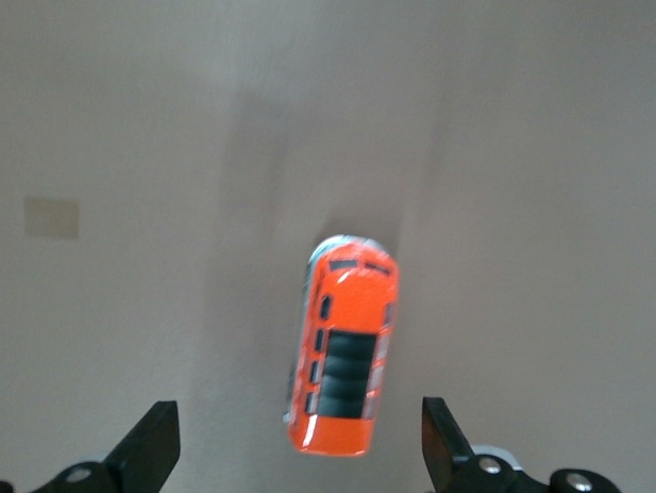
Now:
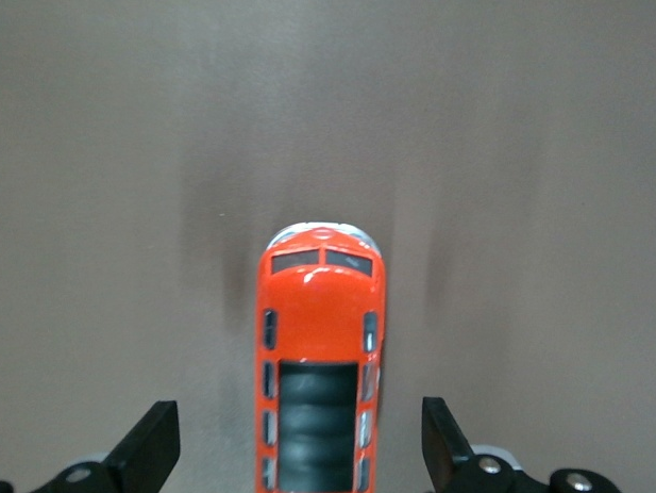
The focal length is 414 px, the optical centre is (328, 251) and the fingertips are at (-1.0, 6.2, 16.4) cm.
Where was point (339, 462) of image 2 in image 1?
[357, 398]
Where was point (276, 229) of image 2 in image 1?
[320, 238]
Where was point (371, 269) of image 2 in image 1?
[391, 274]
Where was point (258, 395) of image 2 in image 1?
[310, 349]
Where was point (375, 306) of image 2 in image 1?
[392, 299]
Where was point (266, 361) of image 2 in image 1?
[319, 328]
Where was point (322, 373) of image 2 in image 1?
[354, 338]
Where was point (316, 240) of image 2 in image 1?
[355, 251]
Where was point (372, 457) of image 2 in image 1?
[376, 398]
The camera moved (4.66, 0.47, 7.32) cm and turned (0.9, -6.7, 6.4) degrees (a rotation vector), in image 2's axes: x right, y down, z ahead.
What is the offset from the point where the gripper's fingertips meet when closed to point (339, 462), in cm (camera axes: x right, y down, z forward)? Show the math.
Match in image 1: (357, 398)
Lens distortion: small
Without the rotation = (357, 398) rotated by (-0.9, 6.7, -6.4) degrees = (424, 401)
Disparity in x = 424 − 339 = 85 px
Pixels from centre = 424 − 328 = 96 px
Depth = (focal length × move right − pixels from centre × move ahead) ÷ disparity = (414 × 4.66 − 96 × 7.32) ÷ 85 = (1929.24 − 702.72) ÷ 85 = 1226.52 ÷ 85 = 14.4 cm
Right of the camera = (x − centre x) × depth ÷ focal length = (339 − 328) × 14.4 ÷ 414 = 0.4 cm
Down from the camera = (y − centre y) × depth ÷ focal length = (462 − 251) × 14.4 ÷ 414 = 7.3 cm
Offset = (right, down, depth) − fingertips = (0.4, 7.3, 14.4) − (-1.0, 6.2, 16.4) = (1.4, 1.1, -2.0) cm
Between the fingers? maybe
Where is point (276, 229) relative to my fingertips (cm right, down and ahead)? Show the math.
Match in image 1: (320, 238)
Lens distortion: small
Without the rotation = (320, 238) rotated by (-0.9, 6.7, -6.4) degrees = (367, 243)
Disparity in x = 367 − 276 = 91 px
Pixels from centre = 367 − 328 = 39 px
Depth = (focal length × move right − pixels from centre × move ahead) ÷ disparity = (414 × 4.66 − 39 × 7.32) ÷ 91 = (1929.24 − 285.48) ÷ 91 = 1643.76 ÷ 91 = 18.1 cm
Right of the camera = (x − centre x) × depth ÷ focal length = (276 − 328) × 18.1 ÷ 414 = -2.3 cm
Down from the camera = (y − centre y) × depth ÷ focal length = (229 − 251) × 18.1 ÷ 414 = -1.0 cm
Offset = (right, down, depth) − fingertips = (-2.3, -1.0, 18.1) − (-1.0, 6.2, 16.4) = (-1.3, -7.2, 1.7) cm
Between the fingers? no
